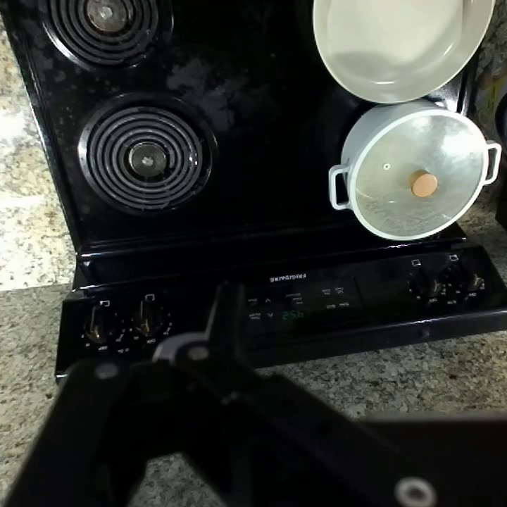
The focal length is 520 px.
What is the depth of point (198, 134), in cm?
85.0
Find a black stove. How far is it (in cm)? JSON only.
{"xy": [194, 111], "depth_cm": 83.0}
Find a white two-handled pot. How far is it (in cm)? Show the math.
Pixel: (420, 159)
Endpoints: (374, 232), (450, 111)
Size in pixels = √((450 − 374)² + (232 − 111)²) = 143 px
Real size ≈ 22.6 cm
Distance = focal length × real size ÷ size in pixels = 520 × 22.6 ÷ 143 = 82.2 cm
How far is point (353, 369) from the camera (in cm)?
88.1
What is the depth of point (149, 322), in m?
0.793
